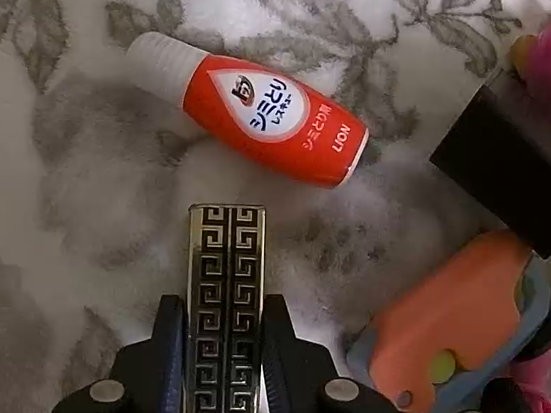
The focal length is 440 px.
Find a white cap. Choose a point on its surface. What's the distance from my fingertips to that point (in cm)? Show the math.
Where the fingertips would meet: at (216, 310), depth ≈ 13.1 cm
White cap: at (161, 64), depth ≈ 12.4 cm
Forward = object depth - fingertip depth = 12.4 - 13.1 = -0.7 cm
Right of the fingertips ≈ -1.6 cm
Down from the fingertips ≈ -7.3 cm
Straight-line distance = sqrt(forward^2 + right^2 + down^2) = sqrt((-0.7)^2 + (-1.6)^2 + (-7.3)^2) = 7.5 cm
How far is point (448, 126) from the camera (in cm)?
14.0
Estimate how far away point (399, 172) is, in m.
0.136
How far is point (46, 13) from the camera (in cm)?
14.3
